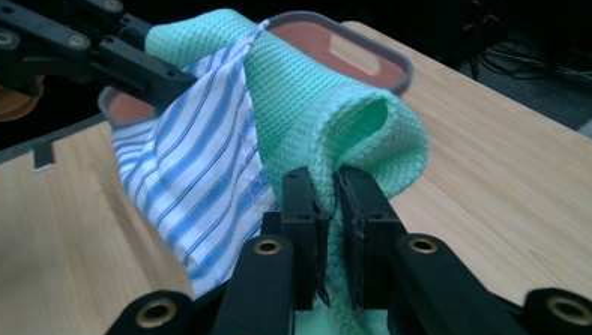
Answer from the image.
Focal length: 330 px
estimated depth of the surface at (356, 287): 7.3 cm
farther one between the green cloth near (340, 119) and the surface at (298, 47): the surface at (298, 47)
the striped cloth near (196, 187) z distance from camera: 11.0 cm
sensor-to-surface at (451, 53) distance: 148.6 cm
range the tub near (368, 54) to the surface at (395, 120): 31.7 cm
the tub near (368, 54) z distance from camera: 38.2 cm
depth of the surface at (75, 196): 34.8 cm
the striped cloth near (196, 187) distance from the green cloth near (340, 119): 5.3 cm
